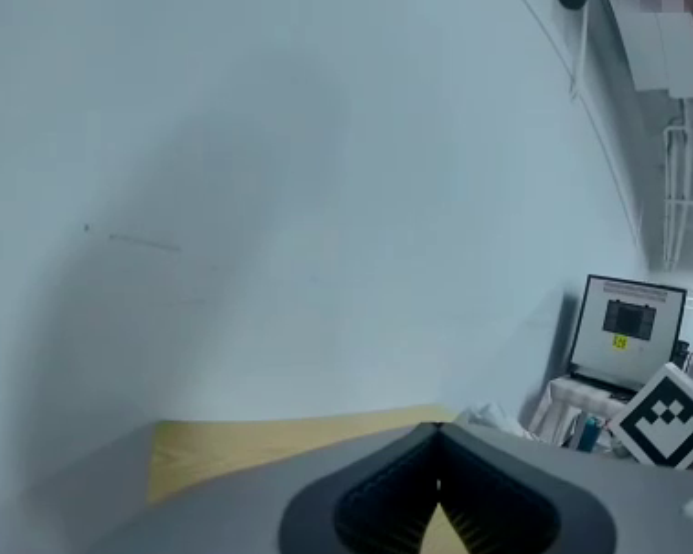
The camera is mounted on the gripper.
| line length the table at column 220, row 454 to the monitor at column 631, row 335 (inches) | 50.9 |
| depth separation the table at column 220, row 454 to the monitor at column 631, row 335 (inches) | 12.3 |
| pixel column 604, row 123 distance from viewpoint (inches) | 41.5 |
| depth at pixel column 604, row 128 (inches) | 41.7 |
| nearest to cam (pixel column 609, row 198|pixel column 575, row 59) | pixel column 575, row 59 |
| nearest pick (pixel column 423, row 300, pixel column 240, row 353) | pixel column 240, row 353 |
